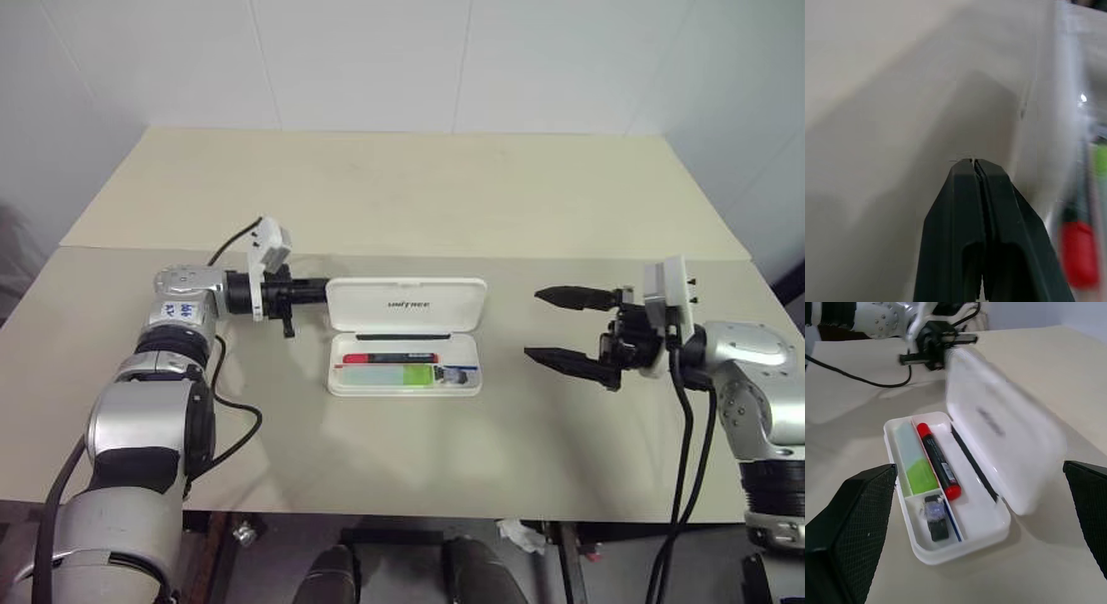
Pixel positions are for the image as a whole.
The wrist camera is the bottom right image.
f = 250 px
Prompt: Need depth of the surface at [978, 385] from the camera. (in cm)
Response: Estimated at 25.2 centimetres.

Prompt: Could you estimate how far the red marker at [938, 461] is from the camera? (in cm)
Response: Roughly 25.7 centimetres.

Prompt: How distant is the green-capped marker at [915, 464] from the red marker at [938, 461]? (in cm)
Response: 2.4 centimetres or so.

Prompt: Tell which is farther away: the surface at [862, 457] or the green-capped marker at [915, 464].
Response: Farther: the surface at [862, 457]

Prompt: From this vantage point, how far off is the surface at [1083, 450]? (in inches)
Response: 11.9 inches from the camera.

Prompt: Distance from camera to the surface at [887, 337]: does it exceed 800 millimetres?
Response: no

